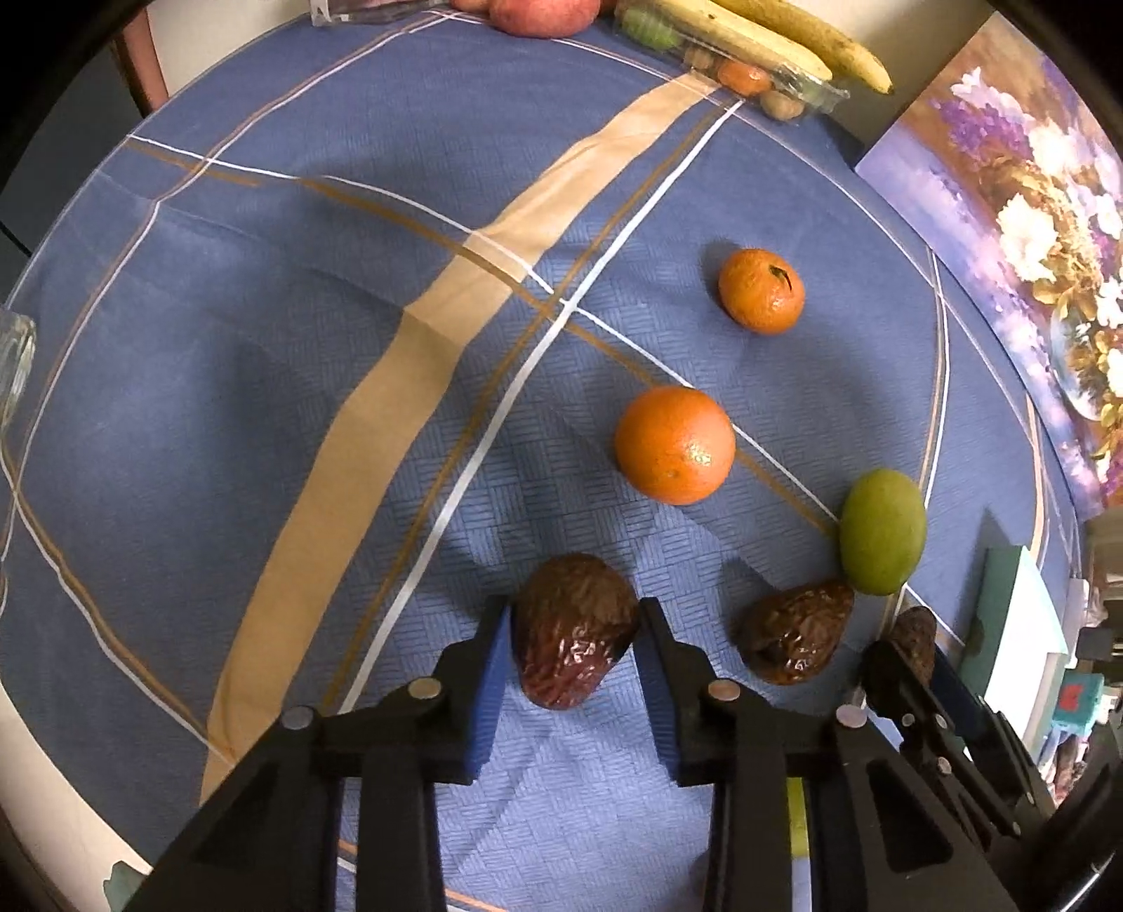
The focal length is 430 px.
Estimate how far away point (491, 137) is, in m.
0.145
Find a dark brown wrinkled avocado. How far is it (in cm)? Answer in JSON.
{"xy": [575, 609], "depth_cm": 10.5}
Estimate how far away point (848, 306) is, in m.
0.172
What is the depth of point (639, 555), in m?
0.135
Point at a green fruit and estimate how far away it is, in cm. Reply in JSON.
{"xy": [883, 527], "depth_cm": 12.6}
